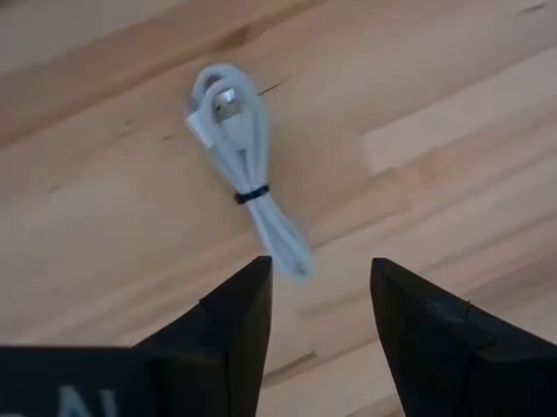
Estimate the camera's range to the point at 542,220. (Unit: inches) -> 8.3 inches
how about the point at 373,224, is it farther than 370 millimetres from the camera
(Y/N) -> N
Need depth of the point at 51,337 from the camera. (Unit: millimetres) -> 200 millimetres
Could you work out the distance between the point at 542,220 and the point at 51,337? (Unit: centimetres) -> 28.0 centimetres
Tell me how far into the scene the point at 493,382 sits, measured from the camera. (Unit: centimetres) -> 5.2 centimetres
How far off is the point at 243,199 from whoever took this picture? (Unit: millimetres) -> 181 millimetres
